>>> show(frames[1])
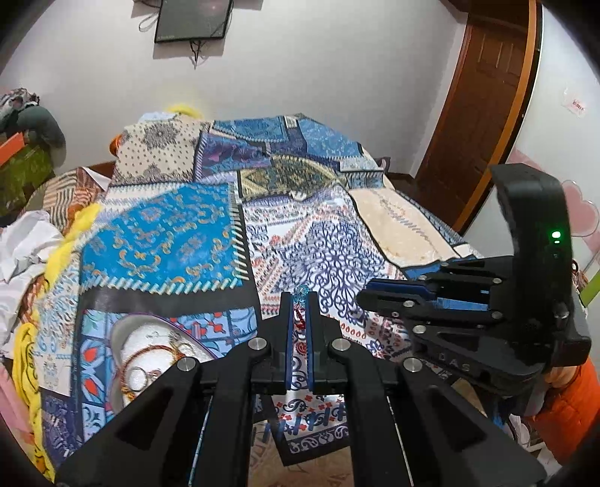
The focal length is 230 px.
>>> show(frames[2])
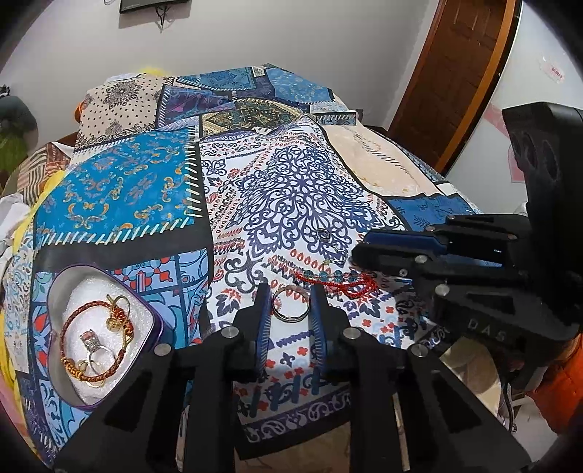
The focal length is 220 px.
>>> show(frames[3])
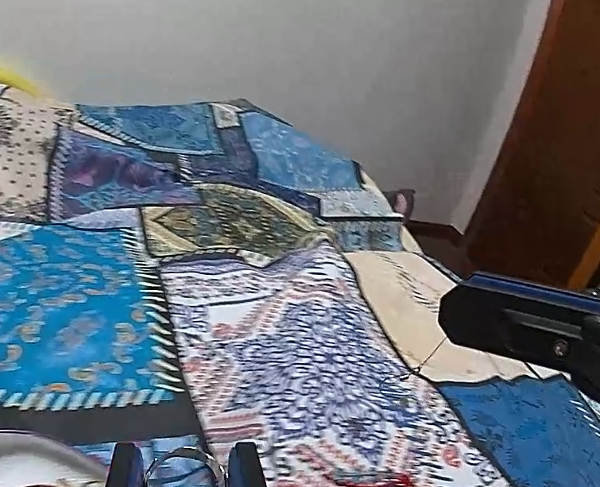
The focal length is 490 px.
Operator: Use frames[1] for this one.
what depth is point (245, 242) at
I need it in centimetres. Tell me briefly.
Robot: Maybe 28.4 cm.
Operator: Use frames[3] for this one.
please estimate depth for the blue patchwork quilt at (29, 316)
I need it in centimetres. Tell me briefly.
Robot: Somewhere near 30.0 cm.
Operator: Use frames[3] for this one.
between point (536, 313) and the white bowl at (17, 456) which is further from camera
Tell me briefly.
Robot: The white bowl at (17, 456), it's more distant.
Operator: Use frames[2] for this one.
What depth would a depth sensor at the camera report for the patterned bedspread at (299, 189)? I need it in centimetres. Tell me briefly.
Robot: The depth is 17.7 cm.
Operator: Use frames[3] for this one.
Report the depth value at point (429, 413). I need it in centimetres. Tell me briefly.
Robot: The camera is 29.3 cm from point (429, 413).
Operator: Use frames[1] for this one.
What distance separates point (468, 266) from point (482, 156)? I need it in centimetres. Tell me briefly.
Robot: Roughly 185.2 cm in a straight line.
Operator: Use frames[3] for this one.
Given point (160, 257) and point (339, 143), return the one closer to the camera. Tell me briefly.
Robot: Point (160, 257) is closest.
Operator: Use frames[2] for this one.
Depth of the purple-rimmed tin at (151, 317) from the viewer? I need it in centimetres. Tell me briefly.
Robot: The camera is 10.3 cm from the purple-rimmed tin at (151, 317).
